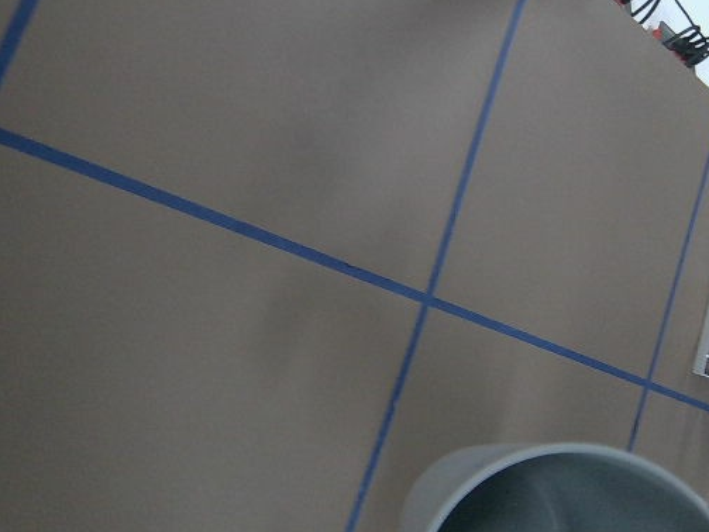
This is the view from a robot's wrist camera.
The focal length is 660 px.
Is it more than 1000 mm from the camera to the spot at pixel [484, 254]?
No.
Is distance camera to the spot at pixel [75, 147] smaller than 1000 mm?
Yes.
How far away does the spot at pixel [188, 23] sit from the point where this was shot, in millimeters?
478 mm.
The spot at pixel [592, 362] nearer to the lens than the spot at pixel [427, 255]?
No.
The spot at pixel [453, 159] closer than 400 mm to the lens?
No.
